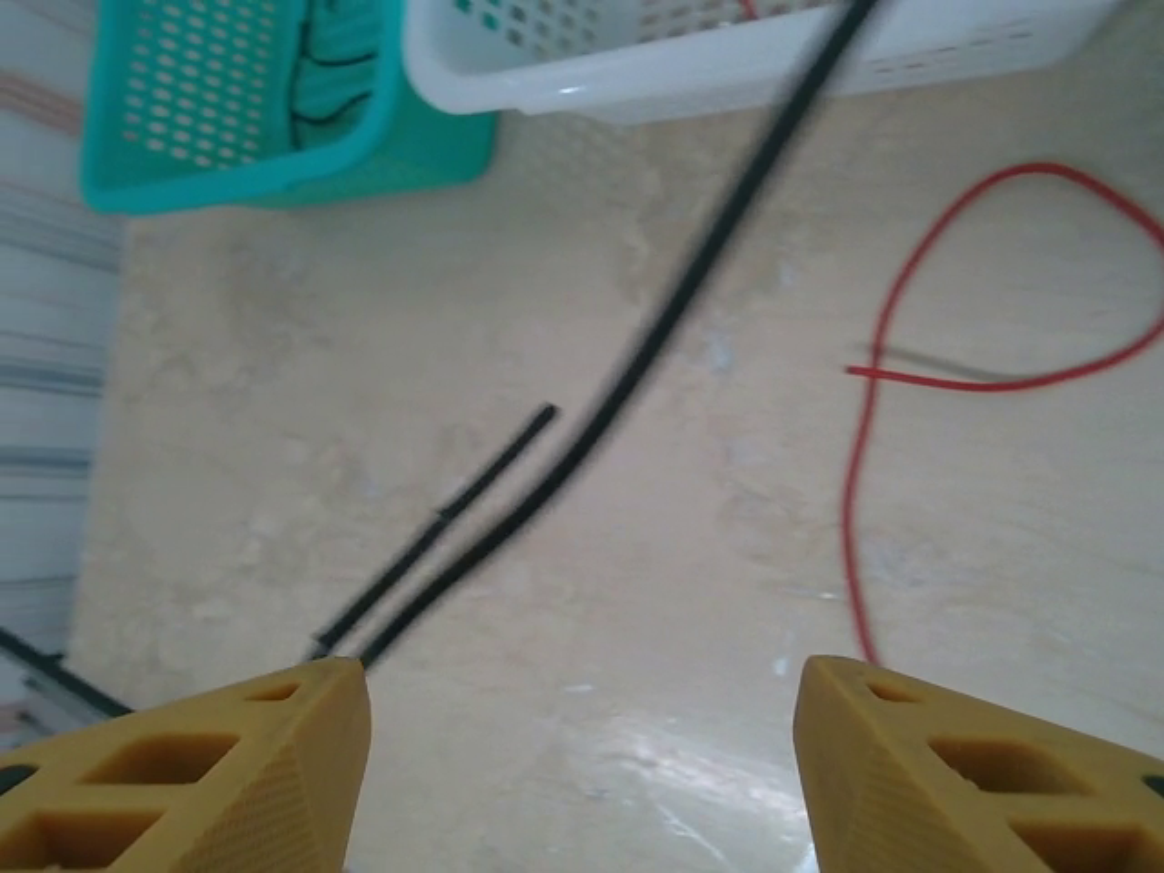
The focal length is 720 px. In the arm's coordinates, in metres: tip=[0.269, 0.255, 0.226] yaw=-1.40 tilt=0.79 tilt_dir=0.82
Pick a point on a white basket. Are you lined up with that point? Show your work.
White basket: pixel (624, 62)
Spot straight below the gripper: (876, 585)
Gap right in the image ≈ -0.047 m
Gap up in the image ≈ 0.167 m
Image right, in the arm's axes = (cos(yaw), sin(yaw)) = (cos(-1.40), sin(-1.40)) = (0.170, -0.985)
Image up, in the arm's axes = (-sin(yaw), cos(yaw)) = (0.985, 0.170)
Move = gap right * image right + gap up * image up = -0.047 * (0.170, -0.985) + 0.167 * (0.985, 0.170) = (0.157, 0.075) m
Target = tip + move = (0.269, 0.255) + (0.157, 0.075) = (0.426, 0.330) m
Length of the move = sqrt(0.157^2 + 0.075^2) = 0.174 m
Lined up (within 0.02 m)? 0.174 >= 0.02, so no
